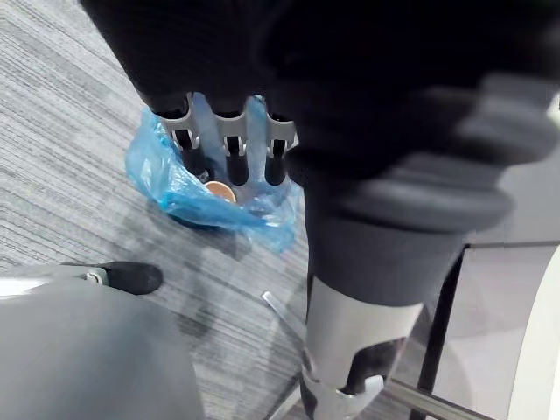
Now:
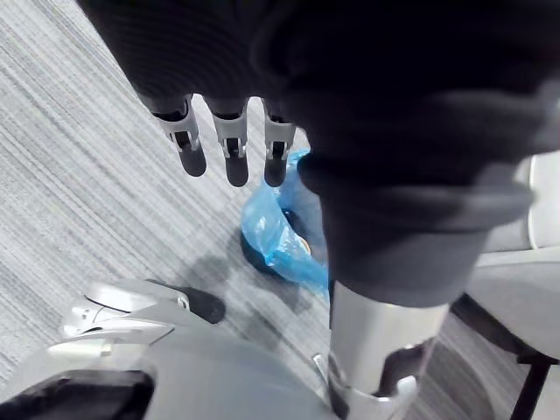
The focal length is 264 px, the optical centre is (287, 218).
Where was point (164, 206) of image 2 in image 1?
[55, 179]
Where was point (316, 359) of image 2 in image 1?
[265, 296]
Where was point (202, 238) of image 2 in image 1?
[114, 206]
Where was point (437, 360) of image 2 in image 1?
hidden
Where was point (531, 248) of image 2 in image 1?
hidden
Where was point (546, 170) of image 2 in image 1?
hidden
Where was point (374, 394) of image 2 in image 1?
moved
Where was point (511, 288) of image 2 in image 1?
hidden
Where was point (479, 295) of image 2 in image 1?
hidden
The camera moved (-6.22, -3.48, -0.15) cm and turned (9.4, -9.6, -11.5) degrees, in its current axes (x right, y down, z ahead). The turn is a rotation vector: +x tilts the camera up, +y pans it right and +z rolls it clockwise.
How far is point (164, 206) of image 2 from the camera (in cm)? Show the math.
In image 1: (55, 179)
Lens distortion: small
Corrected for the turn = (55, 179) rotated by (-9.4, 9.6, 11.5) degrees = (134, 189)
Parallax in x = 134 - 164 = -30 px
Pixels from centre = 134 - 287 = -153 px
Depth = (focal length * move right - pixels from centre * move ahead) / parallax = (264 * (-6.22) - (-153) * (-0.15)) / (-30) = (-1642.08 - 22.95) / (-30) = -1665.03 / (-30) = 55.5 cm
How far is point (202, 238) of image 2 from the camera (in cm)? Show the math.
In image 1: (114, 206)
Lens distortion: small
Corrected for the turn = (114, 206) rotated by (-9.4, 9.6, 11.5) degrees = (173, 221)
Parallax in x = 173 - 202 = -29 px
Pixels from centre = 173 - 287 = -114 px
Depth = (focal length * move right - pixels from centre * move ahead) / parallax = (264 * (-6.22) - (-114) * (-0.15)) / (-29) = (-1642.08 - 17.1) / (-29) = -1659.18 / (-29) = 57.2 cm
